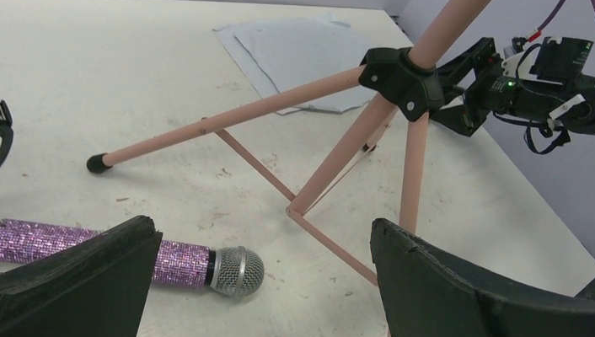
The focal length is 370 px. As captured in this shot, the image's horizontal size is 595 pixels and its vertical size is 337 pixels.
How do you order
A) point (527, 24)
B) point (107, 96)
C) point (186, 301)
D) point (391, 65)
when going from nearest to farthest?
1. point (391, 65)
2. point (186, 301)
3. point (107, 96)
4. point (527, 24)

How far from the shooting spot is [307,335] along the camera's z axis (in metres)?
0.379

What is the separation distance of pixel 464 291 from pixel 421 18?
37.44 inches

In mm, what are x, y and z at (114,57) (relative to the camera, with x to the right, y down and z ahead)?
(-252, -152, 489)

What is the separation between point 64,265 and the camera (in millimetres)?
86

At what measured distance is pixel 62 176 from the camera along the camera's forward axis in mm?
369

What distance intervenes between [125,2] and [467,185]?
634mm

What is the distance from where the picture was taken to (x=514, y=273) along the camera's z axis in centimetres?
56.5

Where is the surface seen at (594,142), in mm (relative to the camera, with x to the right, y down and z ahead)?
(534, -45, 687)

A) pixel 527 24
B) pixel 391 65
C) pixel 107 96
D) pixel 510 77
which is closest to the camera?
pixel 391 65

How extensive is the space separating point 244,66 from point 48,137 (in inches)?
11.98

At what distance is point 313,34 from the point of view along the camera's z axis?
715mm

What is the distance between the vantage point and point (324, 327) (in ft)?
1.285

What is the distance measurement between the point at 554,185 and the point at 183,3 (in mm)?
780

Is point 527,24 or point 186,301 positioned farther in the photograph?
point 527,24

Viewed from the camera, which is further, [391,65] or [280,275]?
[280,275]

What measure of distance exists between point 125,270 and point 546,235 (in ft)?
2.394

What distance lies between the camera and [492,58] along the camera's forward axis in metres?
0.601

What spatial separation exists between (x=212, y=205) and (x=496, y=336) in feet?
1.251

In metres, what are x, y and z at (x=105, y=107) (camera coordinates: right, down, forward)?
(-0.237, -0.076, 0.438)

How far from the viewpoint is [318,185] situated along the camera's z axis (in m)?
0.366

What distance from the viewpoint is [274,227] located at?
0.438 m

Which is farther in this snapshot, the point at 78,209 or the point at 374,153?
the point at 374,153
